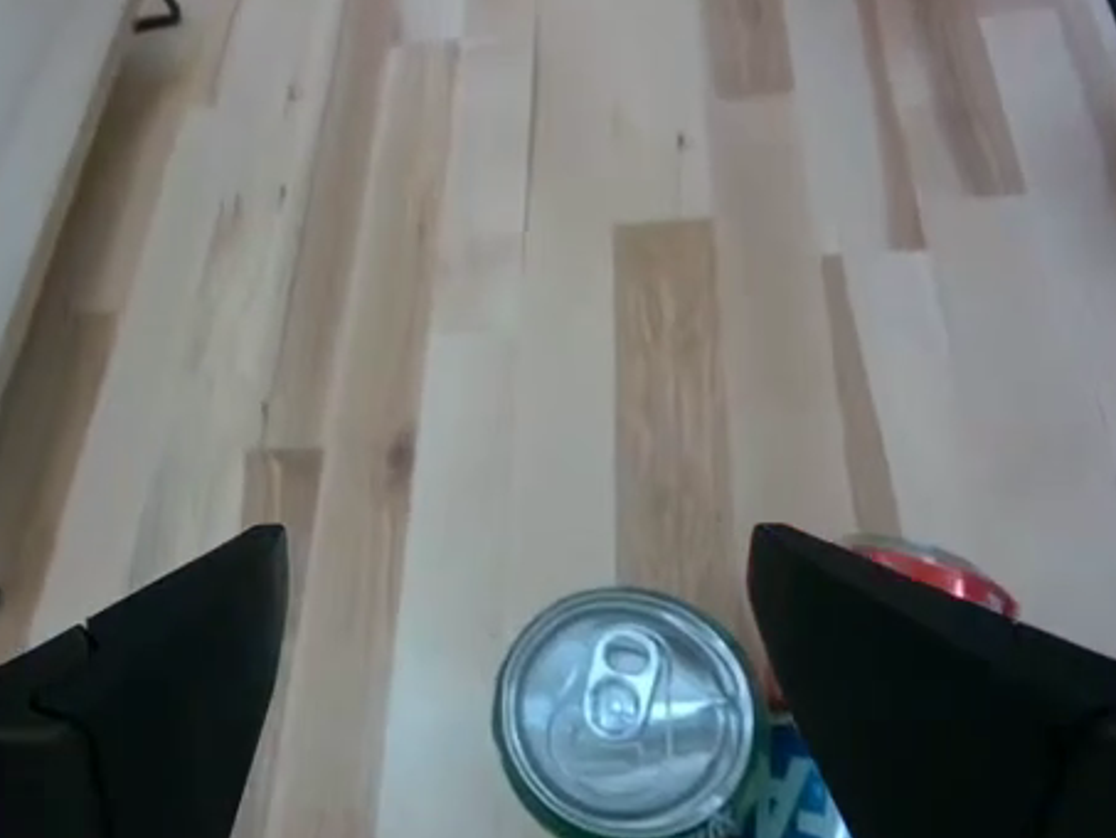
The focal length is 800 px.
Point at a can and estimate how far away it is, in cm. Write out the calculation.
Location: (626, 698)
Edges: (493, 722), (767, 722)
Span in pixels = 767 - 493 = 274 px
True span ≈ 6.0 cm
Distance = focal length * true span / span in pixels = 800 * 6.0 / 274 = 17.5 cm
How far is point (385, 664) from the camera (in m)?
0.310
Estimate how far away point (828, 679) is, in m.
0.088
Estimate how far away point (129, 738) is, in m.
0.064
